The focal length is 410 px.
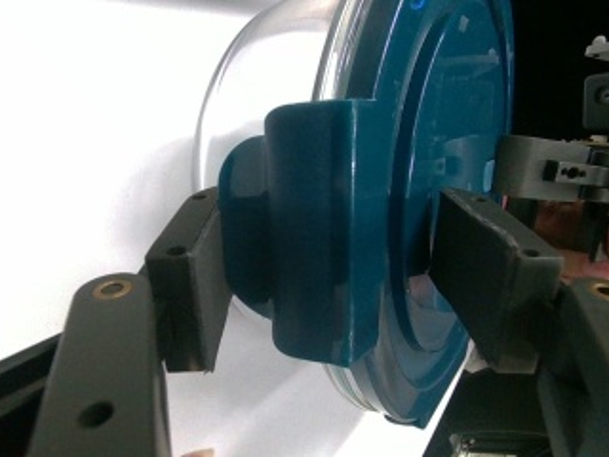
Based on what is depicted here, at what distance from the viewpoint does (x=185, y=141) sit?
16.7 centimetres

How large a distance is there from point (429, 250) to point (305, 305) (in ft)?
0.153

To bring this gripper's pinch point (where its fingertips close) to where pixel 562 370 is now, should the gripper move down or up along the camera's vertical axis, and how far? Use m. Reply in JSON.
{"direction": "down", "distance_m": 0.029}

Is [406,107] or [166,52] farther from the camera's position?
[166,52]

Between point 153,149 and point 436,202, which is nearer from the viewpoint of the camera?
point 436,202

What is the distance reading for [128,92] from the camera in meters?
0.155

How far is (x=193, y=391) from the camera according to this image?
0.138 m

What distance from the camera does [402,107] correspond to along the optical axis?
0.314 feet

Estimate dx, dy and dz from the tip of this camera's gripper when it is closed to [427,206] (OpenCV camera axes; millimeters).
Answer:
(27, -1, 4)

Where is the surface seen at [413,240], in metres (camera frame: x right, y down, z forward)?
(0.028, 0.003, 0.105)

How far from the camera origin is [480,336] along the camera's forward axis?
3.51 inches

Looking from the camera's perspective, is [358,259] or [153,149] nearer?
[358,259]

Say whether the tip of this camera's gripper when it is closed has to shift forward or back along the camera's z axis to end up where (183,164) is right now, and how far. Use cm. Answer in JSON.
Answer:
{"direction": "forward", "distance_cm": 5.5}

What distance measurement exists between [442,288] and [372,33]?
6.5cm

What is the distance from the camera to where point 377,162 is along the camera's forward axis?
0.085 m

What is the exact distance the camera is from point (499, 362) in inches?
3.28

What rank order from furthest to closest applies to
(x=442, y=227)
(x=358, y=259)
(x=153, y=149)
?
(x=153, y=149) > (x=442, y=227) > (x=358, y=259)

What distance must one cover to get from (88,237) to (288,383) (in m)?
0.093

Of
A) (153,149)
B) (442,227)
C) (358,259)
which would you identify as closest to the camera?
(358,259)

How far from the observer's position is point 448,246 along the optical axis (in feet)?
0.340

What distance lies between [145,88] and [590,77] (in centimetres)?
24.4

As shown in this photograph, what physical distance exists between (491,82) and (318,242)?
0.119 m

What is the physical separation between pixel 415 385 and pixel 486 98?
0.109m

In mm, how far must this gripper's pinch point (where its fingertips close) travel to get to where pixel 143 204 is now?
72

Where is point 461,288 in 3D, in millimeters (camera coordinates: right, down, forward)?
(37, 14, 98)

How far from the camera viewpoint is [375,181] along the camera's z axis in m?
0.086

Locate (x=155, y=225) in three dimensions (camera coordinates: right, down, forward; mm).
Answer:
(-52, -1, 146)
